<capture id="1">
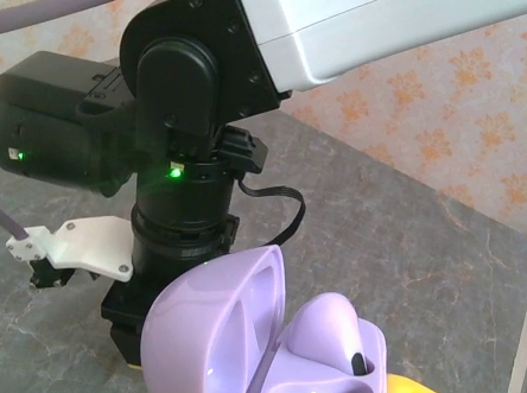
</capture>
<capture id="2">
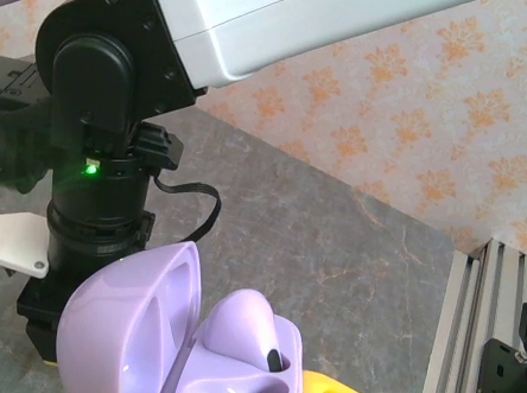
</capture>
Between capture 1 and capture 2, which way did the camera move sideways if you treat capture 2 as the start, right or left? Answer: Left.
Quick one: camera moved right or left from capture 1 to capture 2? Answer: Right.
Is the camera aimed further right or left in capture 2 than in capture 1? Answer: Right.
